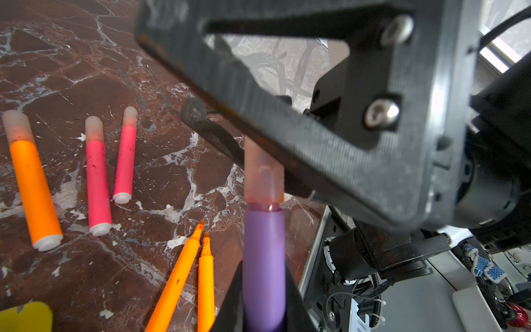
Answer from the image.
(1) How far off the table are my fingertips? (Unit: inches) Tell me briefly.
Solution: I'd estimate 5.3 inches.
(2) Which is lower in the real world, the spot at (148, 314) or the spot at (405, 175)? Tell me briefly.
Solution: The spot at (148, 314) is lower.
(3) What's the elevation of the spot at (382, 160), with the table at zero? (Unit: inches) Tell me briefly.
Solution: Its height is 8.3 inches.
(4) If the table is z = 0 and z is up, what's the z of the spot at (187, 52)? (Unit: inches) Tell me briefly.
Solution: Its height is 7.9 inches.
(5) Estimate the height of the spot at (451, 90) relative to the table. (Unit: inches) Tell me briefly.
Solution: Its height is 9.1 inches.
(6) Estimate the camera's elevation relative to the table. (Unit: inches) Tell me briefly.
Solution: It's 8.7 inches up.
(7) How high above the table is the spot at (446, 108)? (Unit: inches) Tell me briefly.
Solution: It's 8.9 inches up.
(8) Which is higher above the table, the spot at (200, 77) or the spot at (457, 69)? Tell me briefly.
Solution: The spot at (457, 69) is higher.
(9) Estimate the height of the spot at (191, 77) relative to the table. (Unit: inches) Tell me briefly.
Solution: It's 7.8 inches up.
